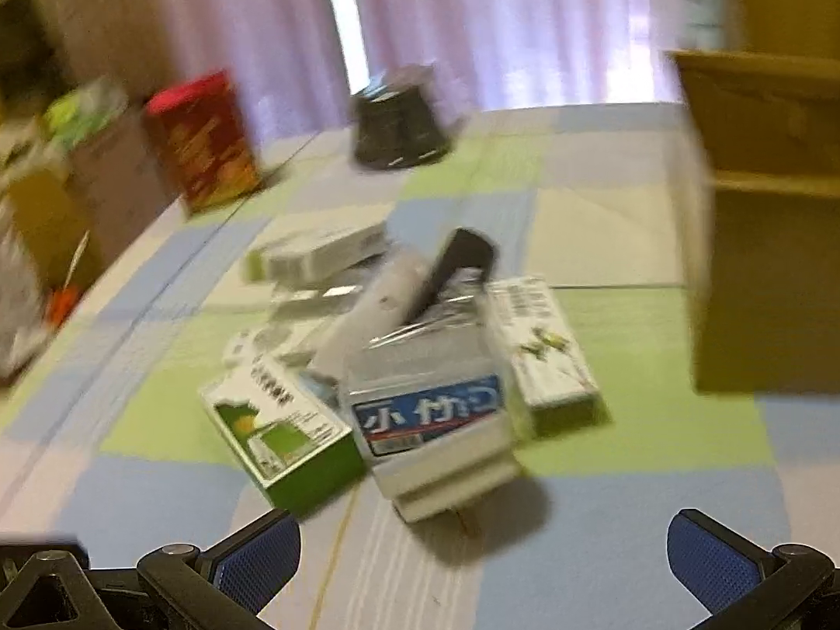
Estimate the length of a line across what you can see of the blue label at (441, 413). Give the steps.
True size ~ 7.3 cm
Edges: (361, 432), (501, 400)
Apparent size = sqrt((501 - 361)**2 + (432 - 400)**2) = 144 px
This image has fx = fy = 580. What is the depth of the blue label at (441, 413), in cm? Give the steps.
Distance from the camera = focal length * true size / apparent size = 580 * 7.3 / 144 = 29.4 cm
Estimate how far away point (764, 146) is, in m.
0.50
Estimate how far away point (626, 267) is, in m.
0.43
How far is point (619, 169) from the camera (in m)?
0.56
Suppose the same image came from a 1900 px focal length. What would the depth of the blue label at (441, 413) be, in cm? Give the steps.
Distance from the camera = focal length * true size / apparent size = 1900 * 7.3 / 144 = 96.3 cm
